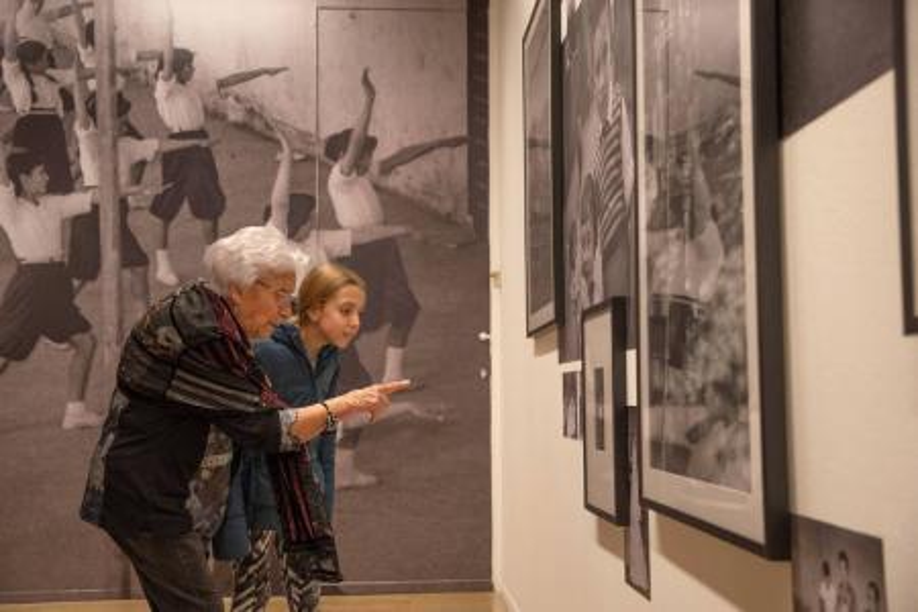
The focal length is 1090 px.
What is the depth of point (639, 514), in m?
2.113
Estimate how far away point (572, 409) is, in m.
2.844
